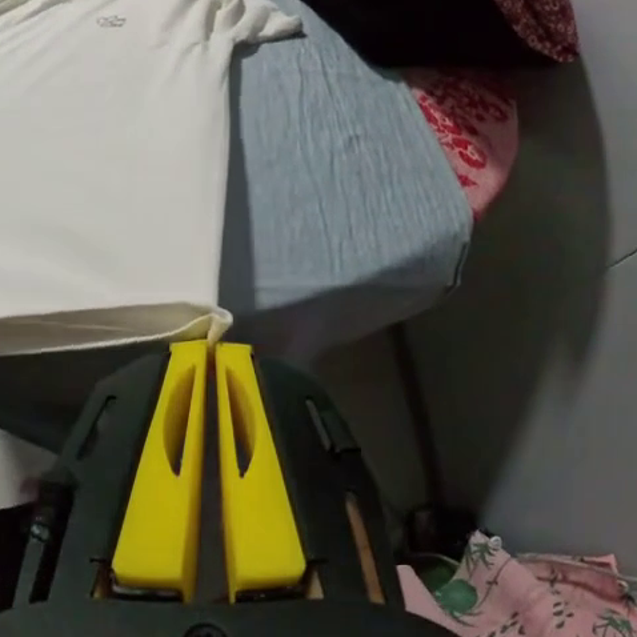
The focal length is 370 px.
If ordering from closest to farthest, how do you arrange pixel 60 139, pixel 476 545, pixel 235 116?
pixel 60 139 → pixel 235 116 → pixel 476 545

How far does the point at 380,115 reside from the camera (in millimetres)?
427

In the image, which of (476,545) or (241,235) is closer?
(241,235)

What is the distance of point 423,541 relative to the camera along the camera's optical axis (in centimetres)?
98.7

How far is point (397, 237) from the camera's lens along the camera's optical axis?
1.214 feet

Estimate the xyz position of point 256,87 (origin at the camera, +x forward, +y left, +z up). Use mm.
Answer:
(399, 58, 276)

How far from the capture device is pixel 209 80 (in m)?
0.373

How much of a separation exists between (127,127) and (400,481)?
122.4cm

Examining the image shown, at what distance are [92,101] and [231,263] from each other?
0.257 m

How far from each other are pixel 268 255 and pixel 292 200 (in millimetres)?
67

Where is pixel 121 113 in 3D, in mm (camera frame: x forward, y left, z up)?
(326, 191, 224)

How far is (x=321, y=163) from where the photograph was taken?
14.87 inches

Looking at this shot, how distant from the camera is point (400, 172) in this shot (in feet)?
1.327

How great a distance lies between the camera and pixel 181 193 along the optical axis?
0.305m

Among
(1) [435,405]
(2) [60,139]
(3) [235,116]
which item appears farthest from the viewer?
(1) [435,405]

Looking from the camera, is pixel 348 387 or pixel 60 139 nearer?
pixel 60 139

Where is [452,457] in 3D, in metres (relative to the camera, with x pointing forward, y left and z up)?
(1.029, -0.408, -0.386)

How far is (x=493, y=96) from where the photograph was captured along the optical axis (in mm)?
539

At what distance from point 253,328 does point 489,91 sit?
566 millimetres

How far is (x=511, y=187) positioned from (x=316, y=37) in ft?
1.091

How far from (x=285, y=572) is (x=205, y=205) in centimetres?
30.0

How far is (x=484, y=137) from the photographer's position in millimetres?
481
